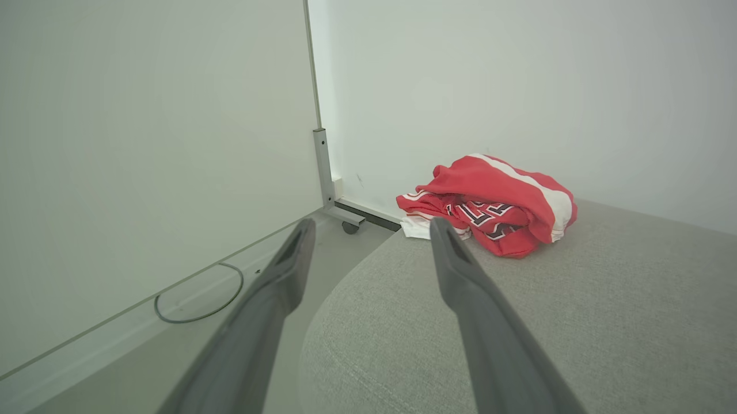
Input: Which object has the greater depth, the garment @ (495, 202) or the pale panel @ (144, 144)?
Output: The pale panel
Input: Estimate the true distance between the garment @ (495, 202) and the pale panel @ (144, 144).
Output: About 740 millimeters
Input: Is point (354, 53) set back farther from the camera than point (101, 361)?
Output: Yep
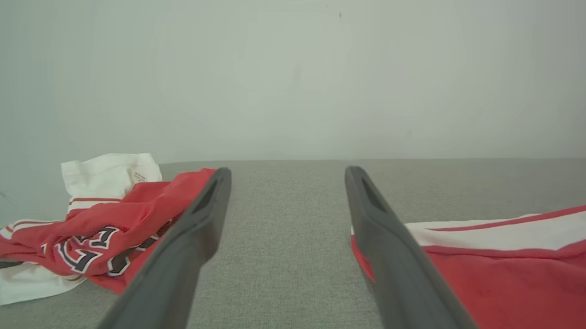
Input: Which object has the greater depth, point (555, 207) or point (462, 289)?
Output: Point (555, 207)
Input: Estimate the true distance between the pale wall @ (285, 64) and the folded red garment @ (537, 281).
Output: About 518 millimeters
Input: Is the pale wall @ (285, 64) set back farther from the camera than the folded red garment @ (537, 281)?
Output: Yep
